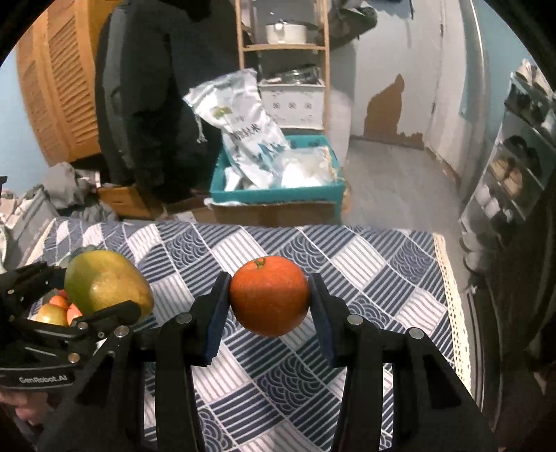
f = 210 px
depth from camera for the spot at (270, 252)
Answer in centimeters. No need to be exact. 37 cm
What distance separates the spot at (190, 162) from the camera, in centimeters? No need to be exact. 67 cm
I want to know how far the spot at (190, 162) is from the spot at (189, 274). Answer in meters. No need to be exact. 0.45 m
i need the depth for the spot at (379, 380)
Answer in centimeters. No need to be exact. 4 cm
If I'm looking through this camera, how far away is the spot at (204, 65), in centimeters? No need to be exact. 49 cm
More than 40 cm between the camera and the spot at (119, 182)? yes
